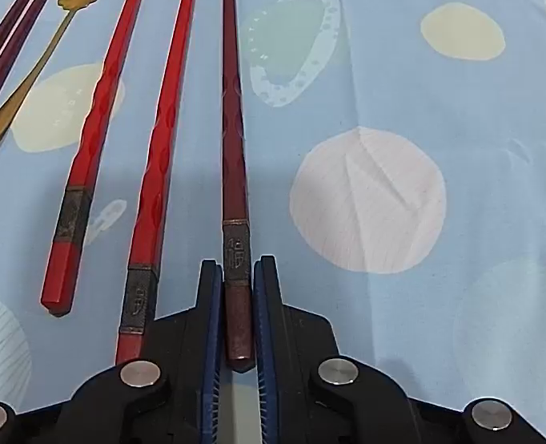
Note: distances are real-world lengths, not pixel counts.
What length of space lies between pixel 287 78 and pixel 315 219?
5.8 cm

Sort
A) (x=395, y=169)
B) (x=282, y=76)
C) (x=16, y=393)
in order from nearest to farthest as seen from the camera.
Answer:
1. (x=16, y=393)
2. (x=395, y=169)
3. (x=282, y=76)

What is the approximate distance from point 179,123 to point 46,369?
0.090 meters

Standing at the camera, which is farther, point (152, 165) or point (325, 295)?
point (152, 165)

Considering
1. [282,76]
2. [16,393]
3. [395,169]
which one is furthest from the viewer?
[282,76]

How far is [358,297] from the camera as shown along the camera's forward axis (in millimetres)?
126

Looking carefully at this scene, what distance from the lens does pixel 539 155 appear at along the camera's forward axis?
0.143m

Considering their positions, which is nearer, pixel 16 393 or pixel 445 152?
pixel 16 393

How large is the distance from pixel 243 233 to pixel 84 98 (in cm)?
8.8

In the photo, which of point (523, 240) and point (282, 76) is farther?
point (282, 76)

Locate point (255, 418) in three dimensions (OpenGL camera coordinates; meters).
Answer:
(-0.003, -0.047, -0.112)

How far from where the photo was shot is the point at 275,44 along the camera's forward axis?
18.0 cm

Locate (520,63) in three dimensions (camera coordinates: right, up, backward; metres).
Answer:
(0.095, 0.056, -0.164)

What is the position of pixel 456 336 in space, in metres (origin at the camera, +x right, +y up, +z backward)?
(0.046, -0.030, -0.118)

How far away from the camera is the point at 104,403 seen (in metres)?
0.067

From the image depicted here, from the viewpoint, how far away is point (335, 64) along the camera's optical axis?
0.171 meters

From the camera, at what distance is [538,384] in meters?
0.108

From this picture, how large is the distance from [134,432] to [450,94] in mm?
143

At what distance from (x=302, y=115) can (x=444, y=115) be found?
48mm

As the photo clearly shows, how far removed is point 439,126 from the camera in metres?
0.153

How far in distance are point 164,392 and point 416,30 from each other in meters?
0.162

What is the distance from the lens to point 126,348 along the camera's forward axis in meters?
0.122

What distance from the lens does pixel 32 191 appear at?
152mm
